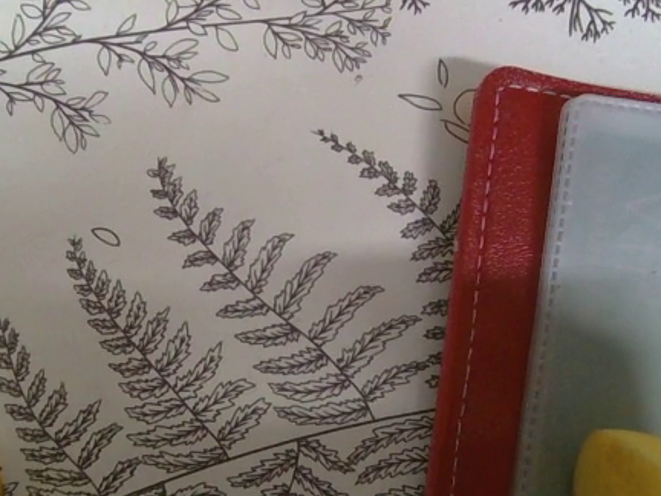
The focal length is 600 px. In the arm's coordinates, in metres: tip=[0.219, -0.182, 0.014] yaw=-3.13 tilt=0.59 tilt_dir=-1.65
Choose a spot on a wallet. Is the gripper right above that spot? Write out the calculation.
Wallet: pixel (485, 427)
Where the gripper would land: (291, 457)
Error right in the image: about 0.030 m
Error up in the image: about 0.005 m
Image right, in the arm's axes = (cos(yaw), sin(yaw)) = (cos(-3.13), sin(-3.13)) = (-1.000, -0.012)
Image up, in the arm's axes = (-sin(yaw), cos(yaw)) = (0.012, -1.000)
Move = error right * image right + error up * image up = 0.030 * (-1.000, -0.012) + 0.005 * (0.012, -1.000) = (-0.030, -0.005) m
Target = tip + move = (0.219, -0.182) + (-0.030, -0.005) = (0.189, -0.187) m
Length of the move = sqrt((-0.030)^2 + (-0.005)^2) = 0.030 m
Lined up (within 0.02 m)? 0.030 >= 0.02, so no
